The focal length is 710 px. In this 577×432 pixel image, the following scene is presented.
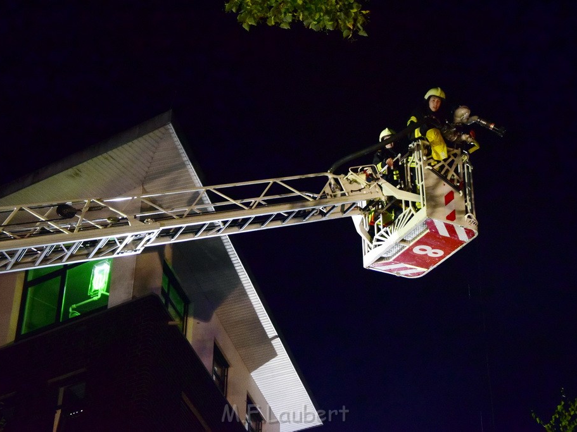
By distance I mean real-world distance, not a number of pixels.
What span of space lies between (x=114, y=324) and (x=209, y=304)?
185 inches

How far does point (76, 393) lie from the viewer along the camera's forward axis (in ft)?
43.5

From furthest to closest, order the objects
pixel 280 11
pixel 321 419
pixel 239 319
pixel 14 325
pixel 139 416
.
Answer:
pixel 321 419, pixel 239 319, pixel 14 325, pixel 139 416, pixel 280 11

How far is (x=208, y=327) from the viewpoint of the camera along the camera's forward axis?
1769 centimetres

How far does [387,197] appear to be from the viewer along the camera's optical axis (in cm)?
1121

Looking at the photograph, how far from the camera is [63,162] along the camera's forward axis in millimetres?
13011

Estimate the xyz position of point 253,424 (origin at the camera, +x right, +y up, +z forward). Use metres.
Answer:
(-1.06, -6.20, 21.14)

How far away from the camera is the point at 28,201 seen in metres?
13.9

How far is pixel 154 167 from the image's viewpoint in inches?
555

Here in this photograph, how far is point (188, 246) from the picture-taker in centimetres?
1586

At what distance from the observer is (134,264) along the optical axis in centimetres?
1392

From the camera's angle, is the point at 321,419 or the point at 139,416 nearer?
the point at 139,416

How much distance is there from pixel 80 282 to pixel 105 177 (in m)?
2.24

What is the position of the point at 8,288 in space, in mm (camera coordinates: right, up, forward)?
(-5930, -1530, 15018)

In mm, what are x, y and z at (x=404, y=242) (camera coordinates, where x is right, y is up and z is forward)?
(1719, -394, 10540)

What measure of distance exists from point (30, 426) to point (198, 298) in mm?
5191

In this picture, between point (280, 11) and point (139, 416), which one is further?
point (139, 416)

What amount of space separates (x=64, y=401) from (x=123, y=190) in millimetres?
4339

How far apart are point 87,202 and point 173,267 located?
571cm

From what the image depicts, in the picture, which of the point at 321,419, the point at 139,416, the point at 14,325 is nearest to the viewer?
the point at 139,416

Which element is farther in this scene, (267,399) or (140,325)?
(267,399)

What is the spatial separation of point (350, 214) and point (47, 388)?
670cm

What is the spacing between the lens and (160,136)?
1311 cm
